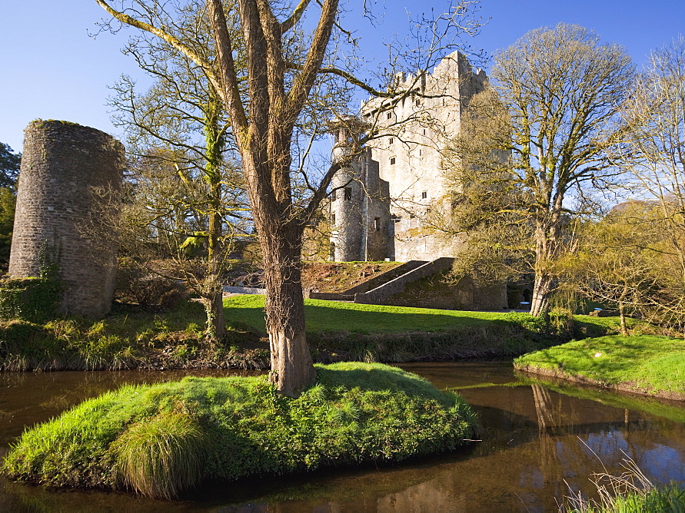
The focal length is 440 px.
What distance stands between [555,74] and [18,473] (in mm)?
17641

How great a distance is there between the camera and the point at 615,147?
1455 cm

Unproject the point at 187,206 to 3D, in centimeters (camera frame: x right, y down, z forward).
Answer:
(-383, -123, 1104)

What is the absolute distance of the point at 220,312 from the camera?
1259 cm

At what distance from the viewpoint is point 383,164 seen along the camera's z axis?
41.8m

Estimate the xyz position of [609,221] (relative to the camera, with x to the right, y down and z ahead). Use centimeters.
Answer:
(897, -117, 1478)

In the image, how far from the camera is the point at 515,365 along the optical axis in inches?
537

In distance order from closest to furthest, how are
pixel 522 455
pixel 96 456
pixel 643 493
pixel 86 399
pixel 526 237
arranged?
pixel 643 493 < pixel 96 456 < pixel 522 455 < pixel 86 399 < pixel 526 237

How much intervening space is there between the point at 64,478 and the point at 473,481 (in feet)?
15.3

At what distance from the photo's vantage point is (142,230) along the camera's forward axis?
11.4 metres

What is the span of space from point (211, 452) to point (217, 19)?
5.88 metres

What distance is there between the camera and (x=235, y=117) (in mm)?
6593

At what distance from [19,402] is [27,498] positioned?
13.9 ft

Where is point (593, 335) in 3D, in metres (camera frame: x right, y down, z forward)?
(9.91, 3.15, 17.39)

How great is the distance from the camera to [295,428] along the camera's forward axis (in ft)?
19.1

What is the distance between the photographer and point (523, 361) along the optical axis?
1375 cm

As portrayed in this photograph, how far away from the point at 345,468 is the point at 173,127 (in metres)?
9.64

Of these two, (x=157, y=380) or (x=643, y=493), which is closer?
(x=643, y=493)

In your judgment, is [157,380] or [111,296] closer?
[157,380]

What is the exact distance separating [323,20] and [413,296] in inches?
654

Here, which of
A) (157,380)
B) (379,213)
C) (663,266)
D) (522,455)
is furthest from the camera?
(379,213)

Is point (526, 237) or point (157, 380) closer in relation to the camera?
point (157, 380)

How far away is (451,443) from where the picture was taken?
6388 millimetres
